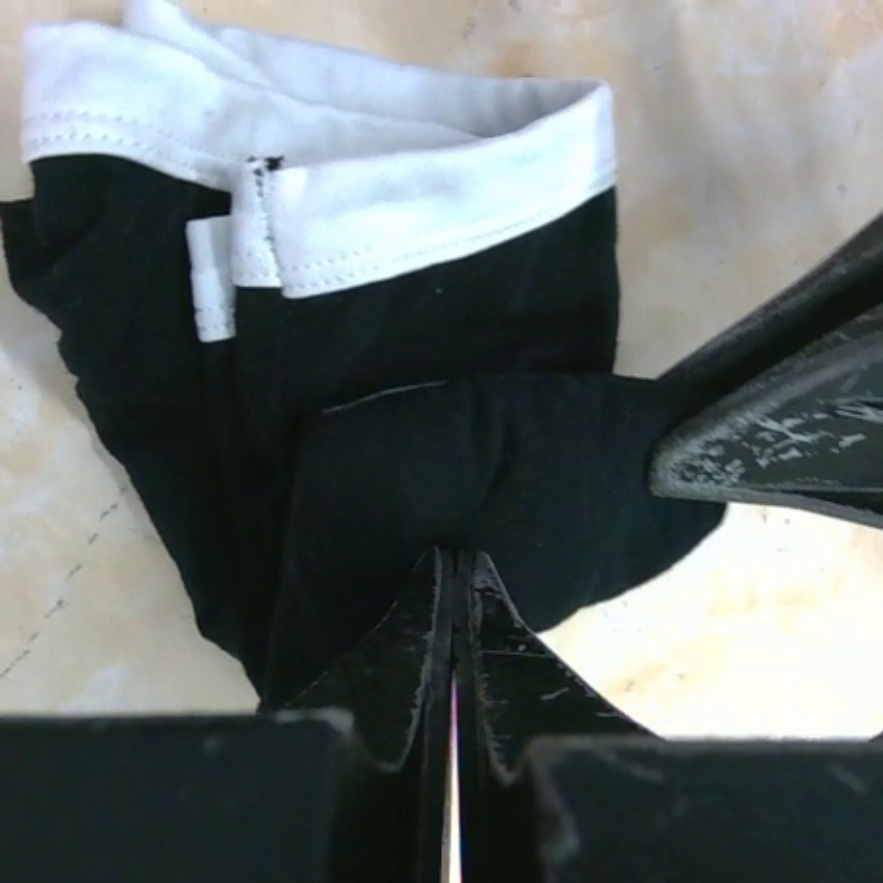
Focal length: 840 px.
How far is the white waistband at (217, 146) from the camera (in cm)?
13.8
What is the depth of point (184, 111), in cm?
13.7
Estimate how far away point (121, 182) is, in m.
0.13
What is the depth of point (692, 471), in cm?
15.8
